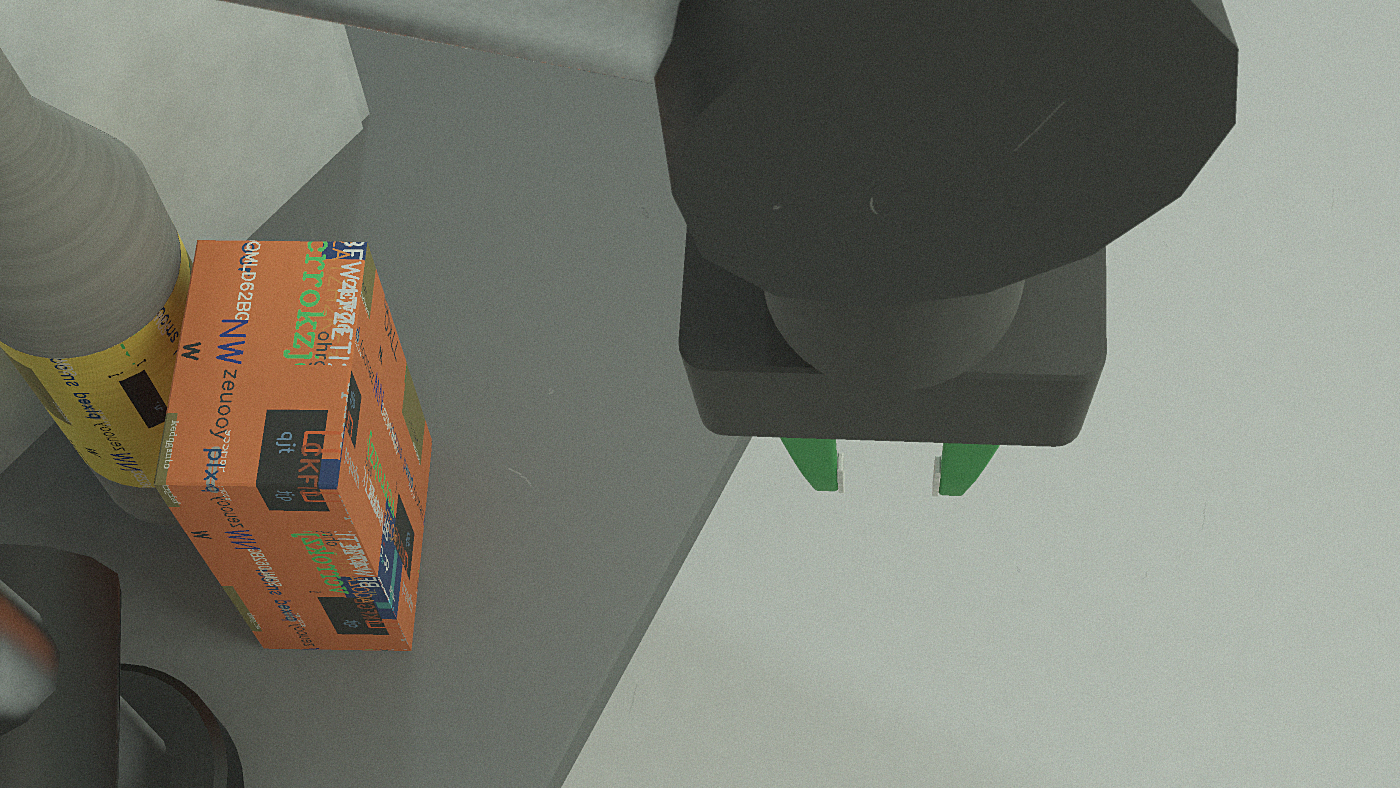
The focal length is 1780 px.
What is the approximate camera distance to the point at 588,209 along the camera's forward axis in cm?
84.2

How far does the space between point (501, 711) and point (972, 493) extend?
84.0cm

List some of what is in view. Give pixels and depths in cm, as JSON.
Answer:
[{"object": "box", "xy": [298, 444], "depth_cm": 60.3}]

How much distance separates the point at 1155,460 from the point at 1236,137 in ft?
1.16

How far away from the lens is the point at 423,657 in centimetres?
74.0

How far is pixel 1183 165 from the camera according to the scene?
9.62 inches

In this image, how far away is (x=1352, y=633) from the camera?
144.7 centimetres

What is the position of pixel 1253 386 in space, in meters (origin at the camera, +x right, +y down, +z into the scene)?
(0.482, -0.007, 1.553)

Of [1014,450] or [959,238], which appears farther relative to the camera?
[1014,450]

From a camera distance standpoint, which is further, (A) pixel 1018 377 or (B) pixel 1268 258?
(B) pixel 1268 258

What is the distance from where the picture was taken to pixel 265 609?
0.70m

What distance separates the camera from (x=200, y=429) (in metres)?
0.61

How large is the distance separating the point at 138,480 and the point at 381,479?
4.80 inches

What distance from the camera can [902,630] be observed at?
1.45 m

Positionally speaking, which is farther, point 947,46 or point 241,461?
point 241,461

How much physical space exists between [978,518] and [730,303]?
3.769 ft

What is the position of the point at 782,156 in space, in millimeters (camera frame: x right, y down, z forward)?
(11, -31, 229)

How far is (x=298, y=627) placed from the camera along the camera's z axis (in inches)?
28.28
